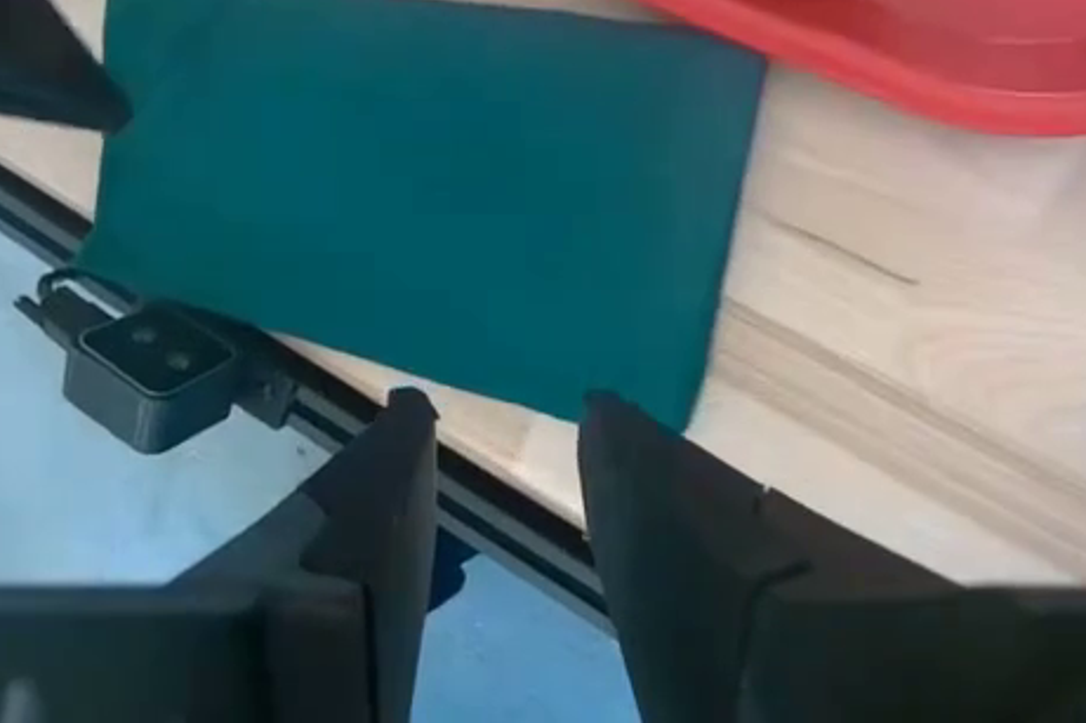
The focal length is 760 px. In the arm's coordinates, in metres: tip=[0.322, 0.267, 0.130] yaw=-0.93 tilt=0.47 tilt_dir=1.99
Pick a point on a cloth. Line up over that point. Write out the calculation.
Cloth: at (427, 182)
Going straight down, the gripper lands at: (683, 258)
Gap right in the picture ~ -0.082 m
Gap up in the picture ~ 0.019 m
Picture right, in the arm's axes = (cos(yaw), sin(yaw)) = (cos(-0.93), sin(-0.93)) = (0.598, -0.802)
Picture up, in the arm's axes = (-sin(yaw), cos(yaw)) = (0.802, 0.598)
Move = gap right * picture right + gap up * picture up = -0.082 * (0.598, -0.802) + 0.019 * (0.802, 0.598) = (-0.034, 0.077) m
New position = tip + move = (0.322, 0.267) + (-0.034, 0.077) = (0.288, 0.344) m
Length of the move = sqrt((-0.034)**2 + 0.077**2) = 0.084 m
Already lined up (within 0.02 m)? 0.084 >= 0.02, so no
